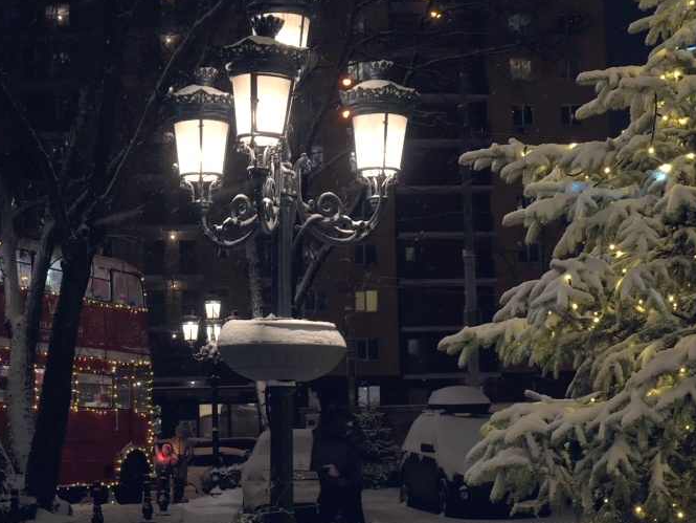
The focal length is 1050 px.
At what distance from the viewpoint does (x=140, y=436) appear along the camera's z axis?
24.5 meters

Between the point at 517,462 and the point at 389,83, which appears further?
the point at 389,83

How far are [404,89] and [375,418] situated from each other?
2451 centimetres

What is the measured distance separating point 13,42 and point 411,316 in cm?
3633

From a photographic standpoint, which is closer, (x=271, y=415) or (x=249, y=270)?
(x=271, y=415)

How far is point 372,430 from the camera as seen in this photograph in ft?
102

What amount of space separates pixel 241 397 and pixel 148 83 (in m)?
36.1

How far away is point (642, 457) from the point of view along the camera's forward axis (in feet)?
16.4

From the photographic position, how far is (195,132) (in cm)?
747

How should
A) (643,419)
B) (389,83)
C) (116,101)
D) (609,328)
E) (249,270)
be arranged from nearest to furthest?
(643,419) < (609,328) < (389,83) < (116,101) < (249,270)

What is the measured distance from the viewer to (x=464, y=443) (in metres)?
18.9

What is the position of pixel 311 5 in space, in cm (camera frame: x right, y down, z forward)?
(-27, -183, 762)

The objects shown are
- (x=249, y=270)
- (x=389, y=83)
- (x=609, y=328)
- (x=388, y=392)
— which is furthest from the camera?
(x=388, y=392)

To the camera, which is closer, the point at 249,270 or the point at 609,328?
the point at 609,328

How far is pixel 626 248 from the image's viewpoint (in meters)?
5.27

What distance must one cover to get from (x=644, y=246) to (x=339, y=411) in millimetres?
18225

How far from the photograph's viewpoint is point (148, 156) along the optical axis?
21.4 metres

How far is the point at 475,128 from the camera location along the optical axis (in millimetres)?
54203

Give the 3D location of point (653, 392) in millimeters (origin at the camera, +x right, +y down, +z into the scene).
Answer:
(1408, 606, 4943)

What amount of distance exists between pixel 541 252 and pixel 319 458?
1255 inches

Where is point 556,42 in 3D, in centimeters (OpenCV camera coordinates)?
(409, -431, 2116)

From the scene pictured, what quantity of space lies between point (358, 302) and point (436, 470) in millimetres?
32831

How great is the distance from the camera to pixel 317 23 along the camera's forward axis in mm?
20681
